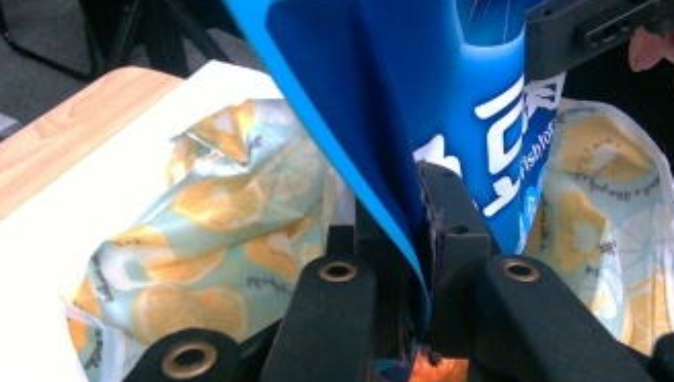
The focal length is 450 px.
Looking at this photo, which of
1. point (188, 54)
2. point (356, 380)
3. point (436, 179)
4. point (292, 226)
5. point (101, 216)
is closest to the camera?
point (356, 380)

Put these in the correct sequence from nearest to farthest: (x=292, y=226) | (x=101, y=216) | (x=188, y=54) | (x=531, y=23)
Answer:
(x=531, y=23), (x=292, y=226), (x=101, y=216), (x=188, y=54)

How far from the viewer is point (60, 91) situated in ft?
4.527

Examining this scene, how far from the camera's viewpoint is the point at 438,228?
0.079 metres

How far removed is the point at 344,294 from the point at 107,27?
1405 millimetres

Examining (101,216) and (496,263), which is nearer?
(496,263)

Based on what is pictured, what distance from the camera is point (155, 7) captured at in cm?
121.6

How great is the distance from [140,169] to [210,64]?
5.17 inches

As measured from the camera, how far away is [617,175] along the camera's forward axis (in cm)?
20.8

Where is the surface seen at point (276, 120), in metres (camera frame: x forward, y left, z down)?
(0.252, 0.034, -0.040)

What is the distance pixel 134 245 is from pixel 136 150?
0.419 ft

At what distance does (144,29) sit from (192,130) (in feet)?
3.876

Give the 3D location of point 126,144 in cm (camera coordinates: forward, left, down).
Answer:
(32.6, 15.0, -3.3)

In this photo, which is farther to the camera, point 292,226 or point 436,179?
point 292,226

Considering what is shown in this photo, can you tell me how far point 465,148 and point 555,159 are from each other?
0.118m

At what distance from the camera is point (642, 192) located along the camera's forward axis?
0.659 feet

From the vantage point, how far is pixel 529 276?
7.1cm

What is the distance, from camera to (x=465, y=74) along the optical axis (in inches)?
4.40

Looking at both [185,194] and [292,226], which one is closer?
[185,194]

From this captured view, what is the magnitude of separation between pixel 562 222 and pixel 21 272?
28.5 centimetres

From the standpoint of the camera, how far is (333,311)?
0.064 meters

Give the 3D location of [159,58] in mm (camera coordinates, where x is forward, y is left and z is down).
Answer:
(1329, 521, -391)

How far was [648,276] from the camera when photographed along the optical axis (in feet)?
0.583
